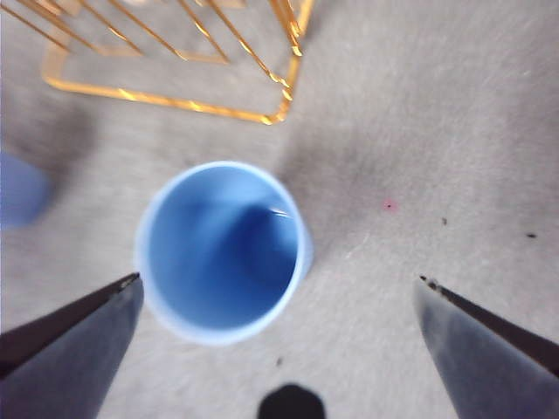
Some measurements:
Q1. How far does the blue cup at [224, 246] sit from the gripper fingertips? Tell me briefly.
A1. I'd put it at 6.0 inches.

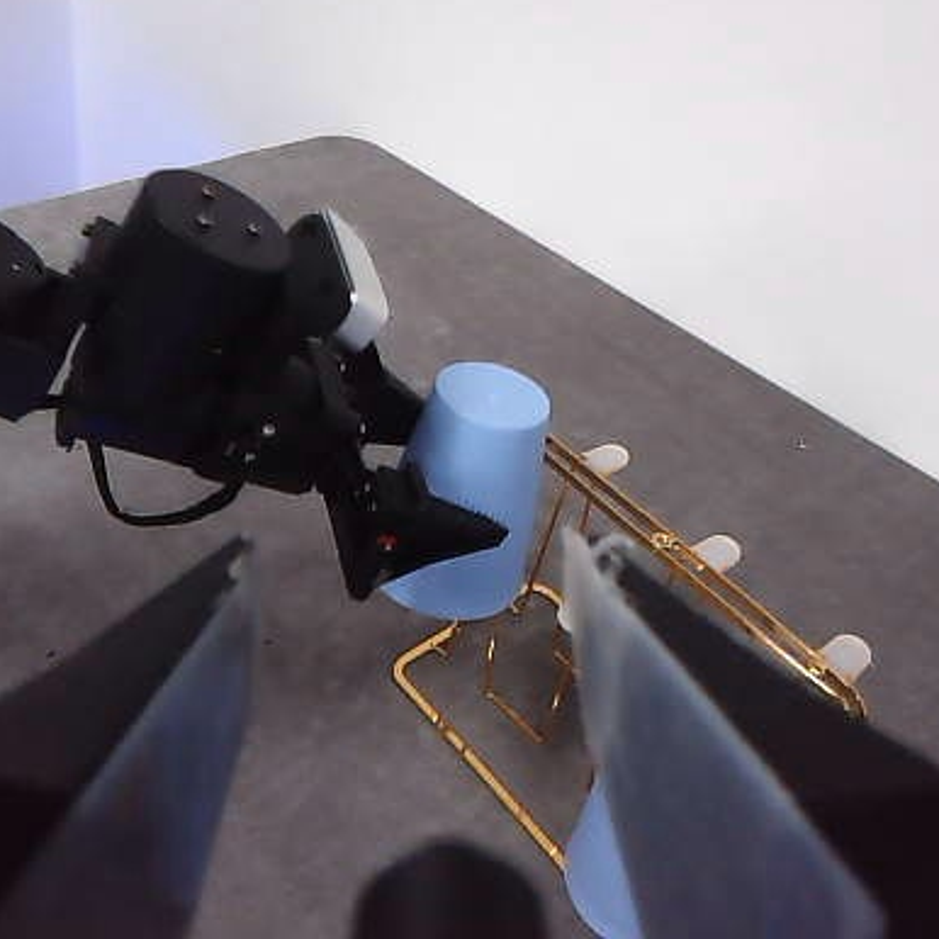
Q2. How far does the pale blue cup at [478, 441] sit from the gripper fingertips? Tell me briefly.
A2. I'd put it at 12.1 inches.

